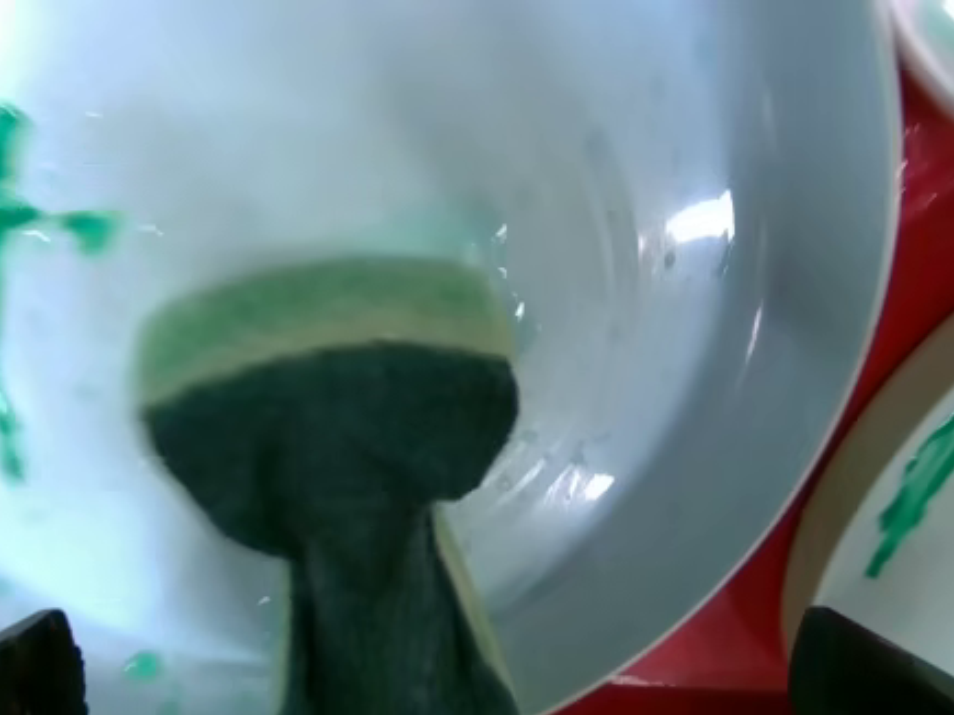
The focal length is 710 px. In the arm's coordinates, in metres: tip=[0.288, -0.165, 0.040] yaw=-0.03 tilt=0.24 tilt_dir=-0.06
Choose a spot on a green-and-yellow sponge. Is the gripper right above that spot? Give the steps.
Green-and-yellow sponge: pixel (349, 505)
Spot straight below the gripper: (404, 564)
Gap right in the picture ~ -0.008 m
Gap up in the picture ~ 0.013 m
Picture right, in the arm's axes = (cos(yaw), sin(yaw)) = (cos(-0.03), sin(-0.03)) = (1.000, -0.030)
Picture up, in the arm's axes = (-sin(yaw), cos(yaw)) = (0.030, 1.000)
Move = gap right * picture right + gap up * picture up = -0.008 * (1.000, -0.030) + 0.013 * (0.030, 1.000) = (-0.008, 0.013) m
Goal = tip + move = (0.288, -0.165) + (-0.008, 0.013) = (0.280, -0.152) m
Length of the move = sqrt((-0.008)**2 + 0.013**2) = 0.015 m
Lined up (within 0.02 m)? 0.015 < 0.02, so yes
